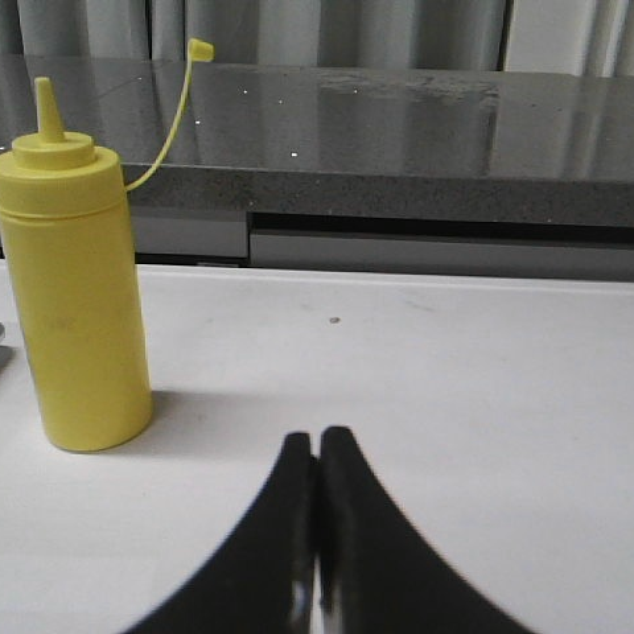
- Is the seasoning at column 74, row 284 found on the right side of the jaws from the camera's view?
= nope
- How much distance separates the camera from the seasoning at column 74, row 284 (cm)? Leave out the unit.
= 32.2
